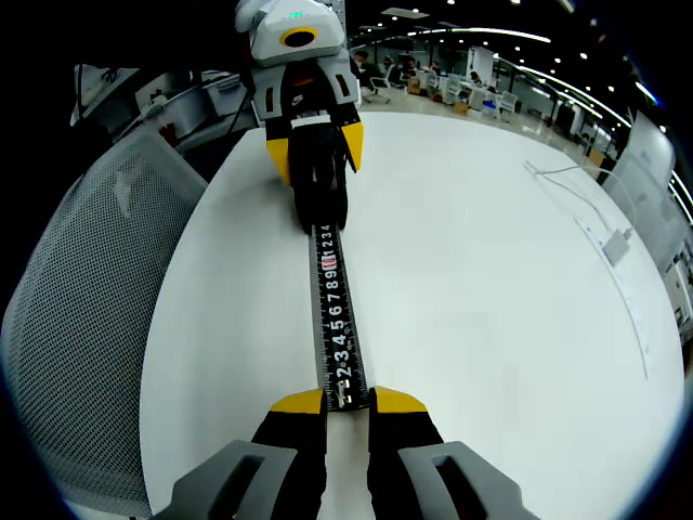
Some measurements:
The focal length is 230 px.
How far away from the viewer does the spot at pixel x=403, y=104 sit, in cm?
~263.2 centimeters

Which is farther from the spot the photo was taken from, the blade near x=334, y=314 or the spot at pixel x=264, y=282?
the spot at pixel x=264, y=282

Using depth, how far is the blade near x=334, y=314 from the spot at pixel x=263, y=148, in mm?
~354 millimeters

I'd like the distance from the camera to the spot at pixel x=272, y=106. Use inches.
~6.6 inches

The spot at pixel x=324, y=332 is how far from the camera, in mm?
~136 millimeters

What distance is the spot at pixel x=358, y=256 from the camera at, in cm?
~18.5 centimeters

